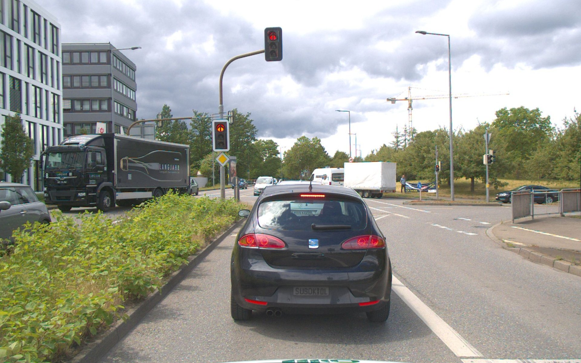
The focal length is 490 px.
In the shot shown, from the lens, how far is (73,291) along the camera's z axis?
16.8 ft

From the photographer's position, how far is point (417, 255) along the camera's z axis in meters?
10.2

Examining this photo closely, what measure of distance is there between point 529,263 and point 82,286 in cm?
782

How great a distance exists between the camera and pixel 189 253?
25.8 feet

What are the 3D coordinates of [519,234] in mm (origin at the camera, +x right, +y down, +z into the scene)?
(6235, 1490, 13598)

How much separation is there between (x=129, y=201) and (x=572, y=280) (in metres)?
23.5

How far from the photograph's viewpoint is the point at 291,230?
4961 mm

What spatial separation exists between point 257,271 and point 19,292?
2388 mm

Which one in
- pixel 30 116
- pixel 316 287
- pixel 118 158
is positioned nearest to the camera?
pixel 316 287

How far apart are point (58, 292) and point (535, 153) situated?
53.2 m

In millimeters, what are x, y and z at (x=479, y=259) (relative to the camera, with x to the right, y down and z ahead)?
(3617, 1519, 9612)

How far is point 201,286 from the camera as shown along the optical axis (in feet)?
23.4

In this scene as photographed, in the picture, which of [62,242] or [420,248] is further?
[420,248]

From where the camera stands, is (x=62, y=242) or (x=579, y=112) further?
(x=579, y=112)

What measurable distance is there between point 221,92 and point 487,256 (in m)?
11.8

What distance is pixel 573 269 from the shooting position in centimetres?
836

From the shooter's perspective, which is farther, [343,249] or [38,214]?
[38,214]

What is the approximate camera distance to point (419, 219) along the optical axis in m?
19.3

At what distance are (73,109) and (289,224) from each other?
7479 centimetres

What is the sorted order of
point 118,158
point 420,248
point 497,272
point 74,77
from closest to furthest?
point 497,272
point 420,248
point 118,158
point 74,77

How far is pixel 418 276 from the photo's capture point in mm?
7944

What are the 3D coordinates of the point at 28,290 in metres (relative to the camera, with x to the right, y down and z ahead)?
(-2.68, 1.07, 4.92)

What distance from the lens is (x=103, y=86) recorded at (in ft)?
252
